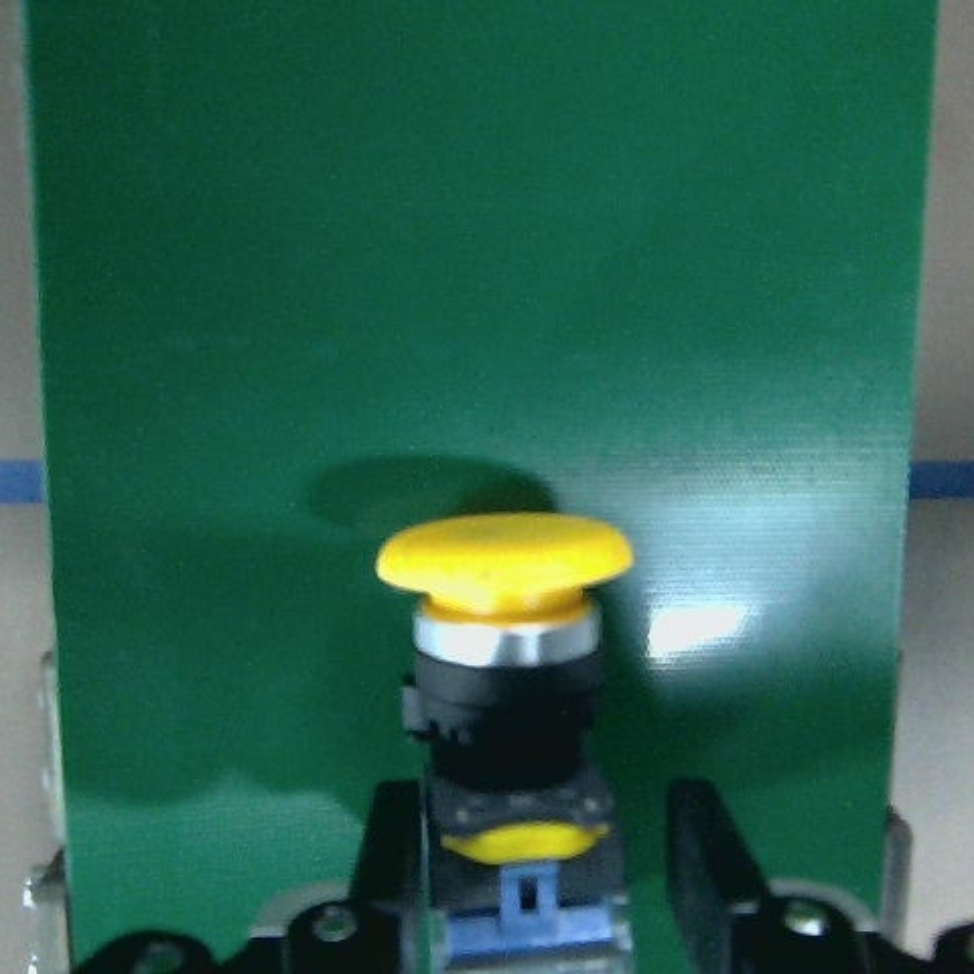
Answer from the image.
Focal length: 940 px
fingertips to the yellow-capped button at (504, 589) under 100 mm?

yes

